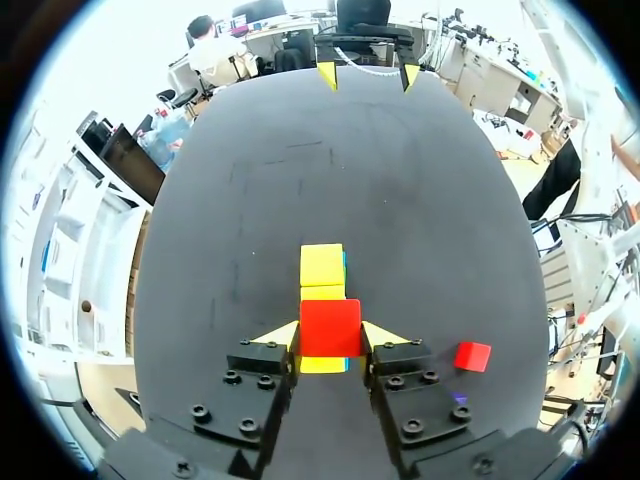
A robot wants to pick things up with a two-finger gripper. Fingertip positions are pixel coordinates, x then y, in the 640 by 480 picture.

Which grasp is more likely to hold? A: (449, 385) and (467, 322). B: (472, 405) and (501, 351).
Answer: A

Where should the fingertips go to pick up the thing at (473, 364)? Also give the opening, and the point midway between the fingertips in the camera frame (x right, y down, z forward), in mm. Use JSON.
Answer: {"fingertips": [[449, 334], [482, 376]], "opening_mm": 84, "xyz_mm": [161, 131, 181]}

